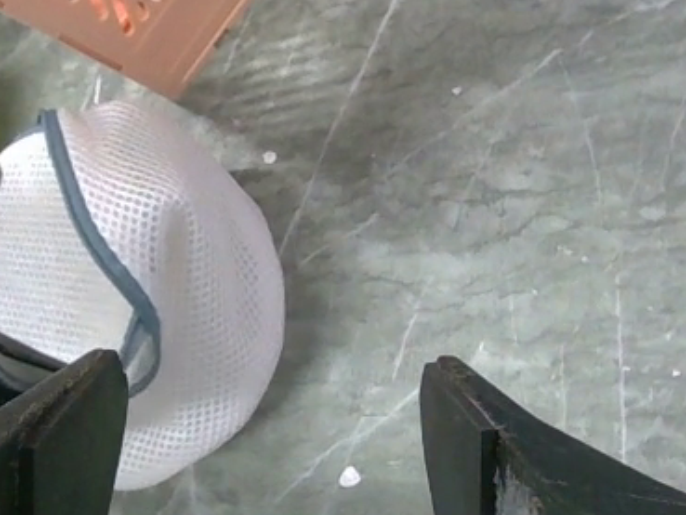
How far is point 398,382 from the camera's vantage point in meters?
0.36

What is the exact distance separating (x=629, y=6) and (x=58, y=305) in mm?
269

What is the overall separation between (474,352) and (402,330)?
35 millimetres

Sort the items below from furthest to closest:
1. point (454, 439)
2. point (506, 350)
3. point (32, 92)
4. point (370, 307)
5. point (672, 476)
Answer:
point (32, 92), point (370, 307), point (506, 350), point (672, 476), point (454, 439)

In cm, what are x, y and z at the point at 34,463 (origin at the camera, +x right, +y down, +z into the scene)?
(-3.8, 2.5, 9.5)

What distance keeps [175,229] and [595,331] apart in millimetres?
178

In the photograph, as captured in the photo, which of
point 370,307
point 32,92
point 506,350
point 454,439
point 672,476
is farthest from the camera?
point 32,92

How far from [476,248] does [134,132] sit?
158mm

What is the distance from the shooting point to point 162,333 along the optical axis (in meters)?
0.33

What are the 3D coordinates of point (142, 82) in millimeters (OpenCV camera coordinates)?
(-103, -89, 409)

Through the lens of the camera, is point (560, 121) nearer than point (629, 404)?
No

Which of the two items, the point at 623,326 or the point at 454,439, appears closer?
the point at 454,439

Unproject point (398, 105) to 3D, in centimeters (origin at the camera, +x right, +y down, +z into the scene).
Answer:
(2.6, -7.1, 38.2)

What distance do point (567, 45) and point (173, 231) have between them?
0.614 feet

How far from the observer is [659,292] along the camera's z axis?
1.070ft

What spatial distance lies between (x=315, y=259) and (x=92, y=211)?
4.38 inches

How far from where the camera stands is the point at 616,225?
0.34 metres

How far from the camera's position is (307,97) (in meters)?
0.40

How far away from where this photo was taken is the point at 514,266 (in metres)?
0.35

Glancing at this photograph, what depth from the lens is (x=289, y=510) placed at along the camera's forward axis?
1.234ft

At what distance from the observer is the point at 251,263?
0.36 meters

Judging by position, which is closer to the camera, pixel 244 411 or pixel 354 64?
pixel 244 411

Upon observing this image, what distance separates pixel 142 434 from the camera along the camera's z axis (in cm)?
34.5
